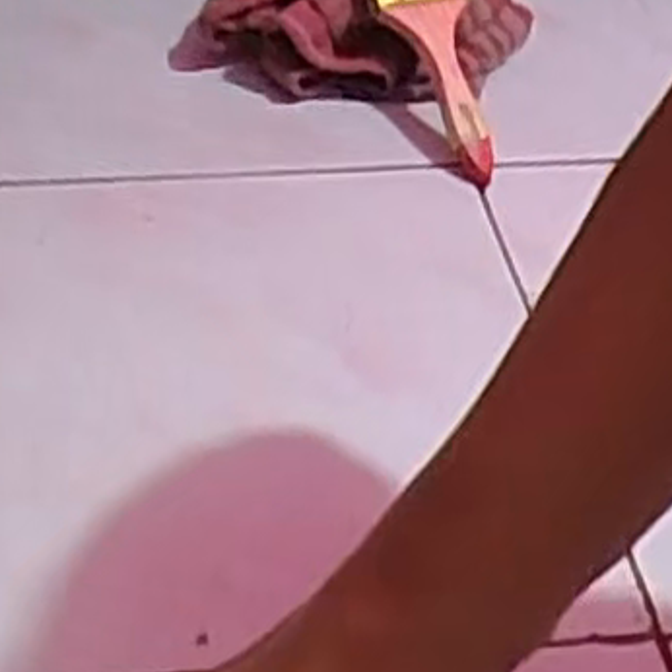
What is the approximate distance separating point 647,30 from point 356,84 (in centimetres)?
27.6

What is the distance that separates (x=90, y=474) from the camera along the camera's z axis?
559 millimetres

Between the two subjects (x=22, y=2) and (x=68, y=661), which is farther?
(x=22, y=2)

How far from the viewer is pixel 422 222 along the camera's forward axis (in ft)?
2.338

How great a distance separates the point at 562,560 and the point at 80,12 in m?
0.632

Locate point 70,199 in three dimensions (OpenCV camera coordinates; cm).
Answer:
(-14.1, -7.3, 71.0)

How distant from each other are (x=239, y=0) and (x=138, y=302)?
0.224 meters

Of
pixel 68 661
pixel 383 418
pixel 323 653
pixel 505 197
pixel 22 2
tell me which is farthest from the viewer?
pixel 22 2

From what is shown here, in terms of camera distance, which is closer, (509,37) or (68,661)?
(68,661)

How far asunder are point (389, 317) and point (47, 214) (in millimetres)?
190

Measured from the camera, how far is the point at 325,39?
30.22 inches

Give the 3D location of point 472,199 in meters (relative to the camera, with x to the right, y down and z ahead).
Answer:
(0.073, -0.074, 0.727)

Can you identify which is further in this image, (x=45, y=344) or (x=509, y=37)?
(x=509, y=37)

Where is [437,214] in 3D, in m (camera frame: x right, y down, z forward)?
(0.054, -0.065, 0.720)

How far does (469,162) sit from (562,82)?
232 millimetres

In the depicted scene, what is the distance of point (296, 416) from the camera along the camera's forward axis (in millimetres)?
607

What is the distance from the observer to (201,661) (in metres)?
0.511

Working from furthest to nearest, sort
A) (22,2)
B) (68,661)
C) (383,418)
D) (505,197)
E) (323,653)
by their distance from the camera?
(22,2)
(505,197)
(383,418)
(68,661)
(323,653)

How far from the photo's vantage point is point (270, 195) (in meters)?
0.723

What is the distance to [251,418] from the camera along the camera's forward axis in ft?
1.968

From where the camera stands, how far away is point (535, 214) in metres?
0.753

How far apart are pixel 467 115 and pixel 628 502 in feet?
1.505

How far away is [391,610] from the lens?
0.295 m
